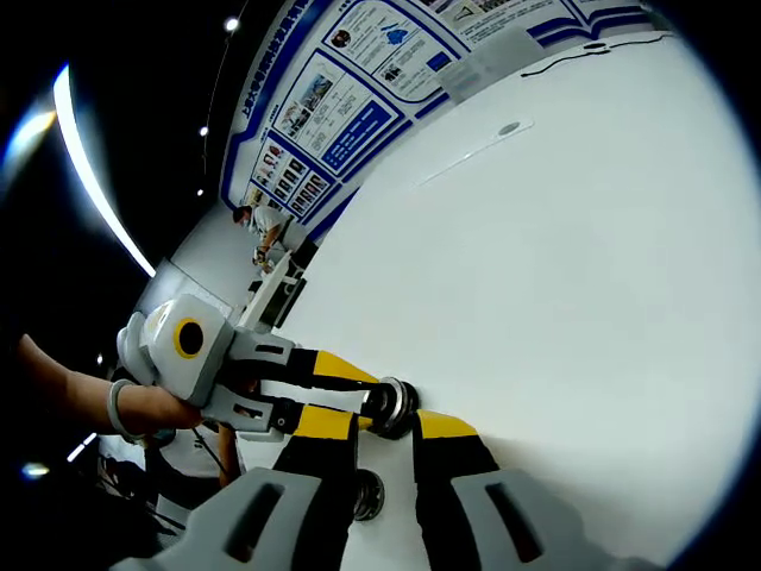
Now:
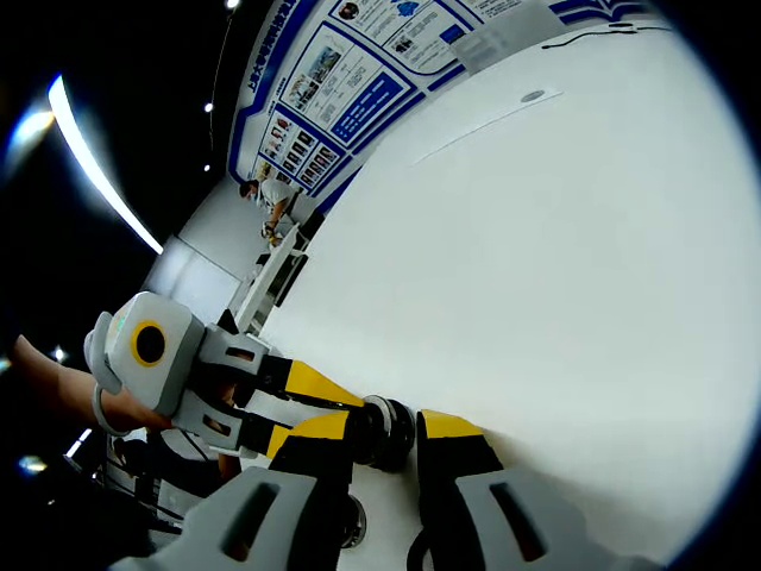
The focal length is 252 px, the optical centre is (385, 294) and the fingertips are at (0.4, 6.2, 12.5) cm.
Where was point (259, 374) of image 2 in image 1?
[289, 364]
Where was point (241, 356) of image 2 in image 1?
[271, 351]
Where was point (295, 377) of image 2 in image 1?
[322, 363]
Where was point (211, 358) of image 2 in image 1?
[240, 355]
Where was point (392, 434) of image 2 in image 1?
[404, 409]
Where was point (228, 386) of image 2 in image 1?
[255, 380]
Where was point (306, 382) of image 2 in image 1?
[332, 366]
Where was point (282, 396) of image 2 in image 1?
[306, 385]
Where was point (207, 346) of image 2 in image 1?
[237, 346]
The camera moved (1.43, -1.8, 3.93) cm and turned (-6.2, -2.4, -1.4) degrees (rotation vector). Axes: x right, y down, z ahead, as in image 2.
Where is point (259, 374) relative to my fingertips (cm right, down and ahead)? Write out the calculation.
Same point in image 1: (289, 364)
Lens distortion: too large to triangulate
Depth ≈ 13.4 cm
Right of the camera ≈ -7.6 cm
Down from the camera ≈ 4.8 cm
Offset = (right, down, depth) − fingertips = (-7.6, 4.8, 13.4) − (0.4, 6.2, 12.5) = (-8.0, -1.4, 0.9) cm
Between the fingers? no
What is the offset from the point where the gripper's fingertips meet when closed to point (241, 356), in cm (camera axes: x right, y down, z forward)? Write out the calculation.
Same point in image 1: (271, 351)
Lens distortion: too large to triangulate
Depth ≈ 14.5 cm
Right of the camera ≈ -9.5 cm
Down from the camera ≈ 4.1 cm
Offset = (right, down, depth) − fingertips = (-9.5, 4.1, 14.5) − (0.4, 6.2, 12.5) = (-9.9, -2.1, 2.0) cm
Between the fingers? no
